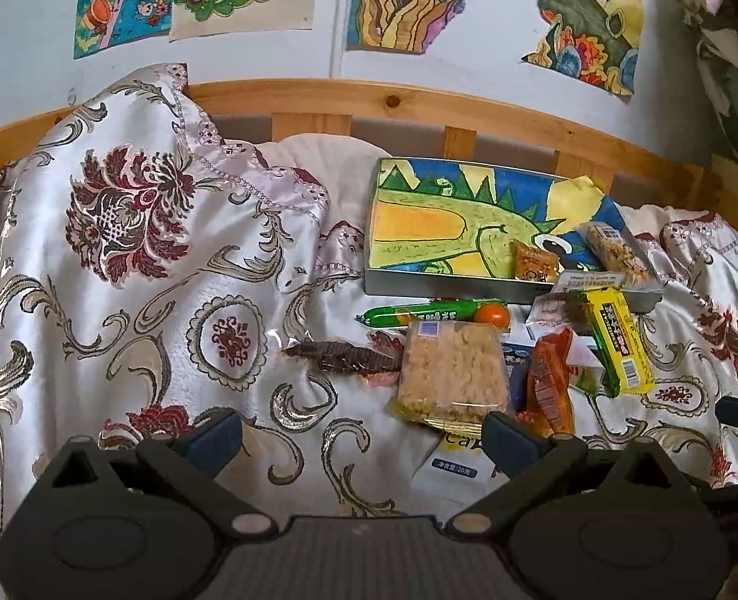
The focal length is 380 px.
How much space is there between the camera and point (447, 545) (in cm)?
5.2

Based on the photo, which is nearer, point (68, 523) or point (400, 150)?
point (68, 523)

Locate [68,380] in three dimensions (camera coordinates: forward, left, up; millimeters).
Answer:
(179, 193, -48)

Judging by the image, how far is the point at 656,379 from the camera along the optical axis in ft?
0.917

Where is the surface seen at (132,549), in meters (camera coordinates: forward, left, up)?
(0.042, 0.039, -0.040)

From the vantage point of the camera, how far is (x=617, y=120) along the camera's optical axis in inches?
20.78

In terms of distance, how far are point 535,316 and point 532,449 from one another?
0.881 ft

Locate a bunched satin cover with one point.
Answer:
(121, 214)

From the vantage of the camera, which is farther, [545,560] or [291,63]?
[291,63]

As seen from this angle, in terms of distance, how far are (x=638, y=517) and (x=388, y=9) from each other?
65.3 centimetres

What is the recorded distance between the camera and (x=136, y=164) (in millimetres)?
317

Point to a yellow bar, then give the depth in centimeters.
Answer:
(616, 341), 27.8 centimeters

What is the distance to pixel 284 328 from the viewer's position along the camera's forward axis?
0.962 feet

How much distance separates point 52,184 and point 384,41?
1.659ft

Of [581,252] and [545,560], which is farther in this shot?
[581,252]

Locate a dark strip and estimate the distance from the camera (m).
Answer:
(337, 355), 0.272 m

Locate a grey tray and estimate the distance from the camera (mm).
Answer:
(440, 281), 359 mm

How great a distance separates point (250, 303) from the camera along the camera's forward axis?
28.1 cm

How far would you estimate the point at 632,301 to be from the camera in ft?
1.136

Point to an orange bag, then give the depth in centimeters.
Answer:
(552, 382), 23.4 centimeters

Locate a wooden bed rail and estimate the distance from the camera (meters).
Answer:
(410, 98), 0.488 meters

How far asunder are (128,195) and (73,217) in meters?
0.074

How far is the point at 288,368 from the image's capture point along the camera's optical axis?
0.857ft
